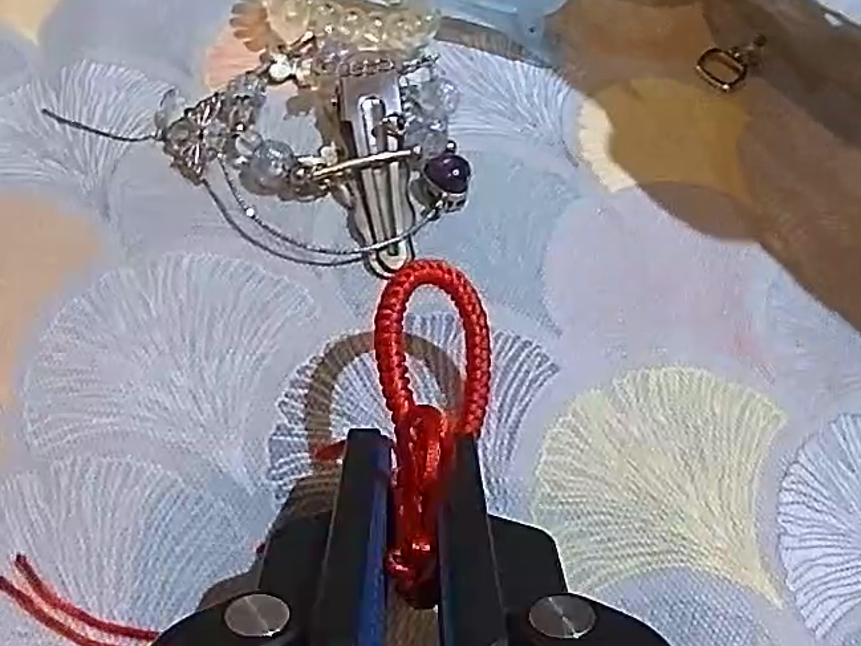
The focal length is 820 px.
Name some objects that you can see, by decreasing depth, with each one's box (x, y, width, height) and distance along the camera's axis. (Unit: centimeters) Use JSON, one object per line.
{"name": "small metal buckle", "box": [695, 37, 70, 57], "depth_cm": 22.3}
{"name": "silver hair clip", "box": [44, 36, 428, 240], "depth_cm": 17.8}

